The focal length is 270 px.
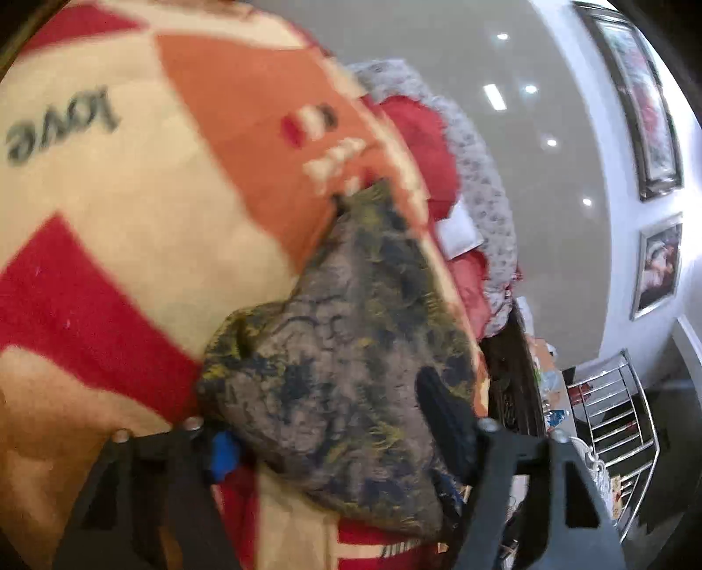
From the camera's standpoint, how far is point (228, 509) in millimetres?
76

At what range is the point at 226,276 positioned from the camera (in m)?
0.116

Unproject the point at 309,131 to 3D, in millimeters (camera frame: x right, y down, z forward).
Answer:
(-25, -145, 198)

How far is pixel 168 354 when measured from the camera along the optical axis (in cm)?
8.4

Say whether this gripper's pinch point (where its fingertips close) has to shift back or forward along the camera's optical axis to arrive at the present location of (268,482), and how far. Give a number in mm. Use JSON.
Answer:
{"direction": "back", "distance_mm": 33}

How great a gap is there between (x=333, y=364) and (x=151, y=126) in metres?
0.147

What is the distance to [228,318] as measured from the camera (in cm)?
11.0

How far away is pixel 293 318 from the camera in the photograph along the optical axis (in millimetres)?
122

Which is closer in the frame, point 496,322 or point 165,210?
point 165,210

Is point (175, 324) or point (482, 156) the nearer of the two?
point (175, 324)

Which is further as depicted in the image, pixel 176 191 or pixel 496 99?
pixel 496 99

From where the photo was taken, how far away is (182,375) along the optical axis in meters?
0.086

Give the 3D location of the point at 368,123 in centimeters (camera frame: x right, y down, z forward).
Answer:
(3.8, -23.0, 29.5)

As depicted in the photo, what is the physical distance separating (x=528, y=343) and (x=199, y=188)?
1603mm

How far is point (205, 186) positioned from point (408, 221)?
0.256 metres

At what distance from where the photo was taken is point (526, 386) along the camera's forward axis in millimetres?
1034

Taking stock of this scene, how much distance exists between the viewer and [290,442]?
91 millimetres

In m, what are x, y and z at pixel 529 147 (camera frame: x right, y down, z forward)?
(0.940, -0.748, 0.916)

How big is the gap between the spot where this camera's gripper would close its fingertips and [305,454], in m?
0.047

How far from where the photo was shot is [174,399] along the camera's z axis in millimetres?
81

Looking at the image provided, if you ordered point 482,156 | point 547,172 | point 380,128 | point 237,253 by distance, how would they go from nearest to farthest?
1. point 237,253
2. point 380,128
3. point 482,156
4. point 547,172

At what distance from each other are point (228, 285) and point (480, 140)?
1107 millimetres

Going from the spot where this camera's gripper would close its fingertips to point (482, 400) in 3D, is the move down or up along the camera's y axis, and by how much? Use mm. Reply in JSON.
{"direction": "down", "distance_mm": 245}

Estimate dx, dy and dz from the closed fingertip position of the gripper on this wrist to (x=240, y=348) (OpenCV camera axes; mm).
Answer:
(-39, -15, -29)

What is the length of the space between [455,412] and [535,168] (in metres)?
1.479

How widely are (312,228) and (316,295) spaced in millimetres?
62

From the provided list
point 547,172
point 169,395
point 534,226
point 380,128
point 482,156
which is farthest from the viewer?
point 534,226
